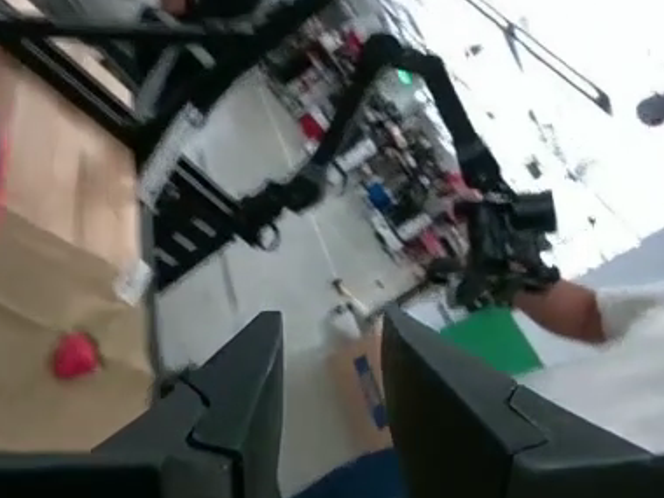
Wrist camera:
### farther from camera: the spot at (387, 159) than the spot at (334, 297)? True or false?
true

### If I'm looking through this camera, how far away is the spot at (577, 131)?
Roughly 4.1m.

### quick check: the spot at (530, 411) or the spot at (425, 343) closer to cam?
Pretty sure it's the spot at (530, 411).

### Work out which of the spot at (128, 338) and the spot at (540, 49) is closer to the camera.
That would be the spot at (128, 338).

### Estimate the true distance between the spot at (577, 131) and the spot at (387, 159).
Close to 1.7m.

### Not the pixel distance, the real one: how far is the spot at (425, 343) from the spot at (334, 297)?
I get 4.3m.

